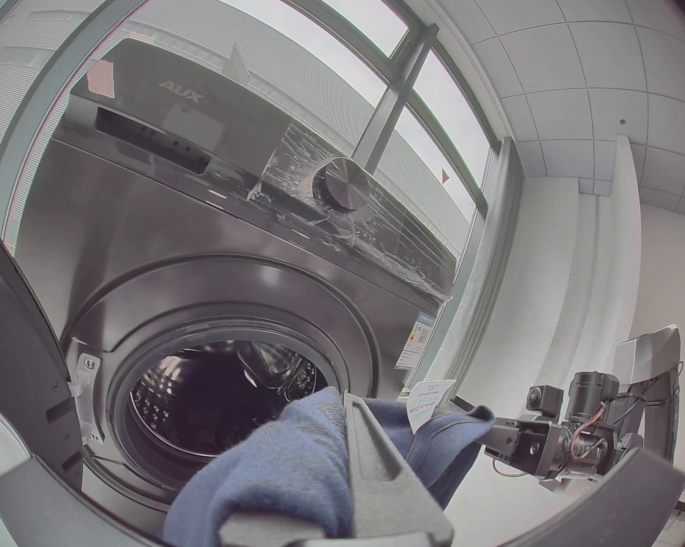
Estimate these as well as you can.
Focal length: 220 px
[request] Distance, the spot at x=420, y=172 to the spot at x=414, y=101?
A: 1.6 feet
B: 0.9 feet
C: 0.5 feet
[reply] A: 1.6 feet
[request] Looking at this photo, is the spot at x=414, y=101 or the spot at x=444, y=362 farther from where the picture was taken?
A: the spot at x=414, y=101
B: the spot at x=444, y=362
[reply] B: the spot at x=444, y=362
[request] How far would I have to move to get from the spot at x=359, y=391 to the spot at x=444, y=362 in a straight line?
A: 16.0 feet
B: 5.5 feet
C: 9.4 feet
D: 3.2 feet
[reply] B: 5.5 feet
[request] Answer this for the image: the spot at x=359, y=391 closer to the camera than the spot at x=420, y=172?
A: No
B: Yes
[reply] B: Yes
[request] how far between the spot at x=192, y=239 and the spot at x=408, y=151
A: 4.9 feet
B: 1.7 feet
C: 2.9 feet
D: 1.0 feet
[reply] A: 4.9 feet
